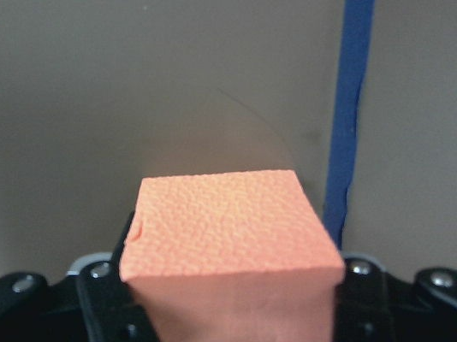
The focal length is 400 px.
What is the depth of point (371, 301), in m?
0.095
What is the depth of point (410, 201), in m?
0.162
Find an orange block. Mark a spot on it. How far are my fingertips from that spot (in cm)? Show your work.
Where the fingertips would meet: pixel (219, 232), depth ~ 15.9 cm
Orange block: pixel (231, 260), depth ~ 10.9 cm
Forward = object depth - fingertip depth = 10.9 - 15.9 = -5.0 cm
Right of the fingertips ~ 0.0 cm
Down from the fingertips ~ -0.5 cm
Total distance = sqrt(forward**2 + right**2 + down**2) = sqrt((-5.0)**2 + 0.0**2 + (-0.5)**2) = 5.0 cm
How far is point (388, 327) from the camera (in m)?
0.079
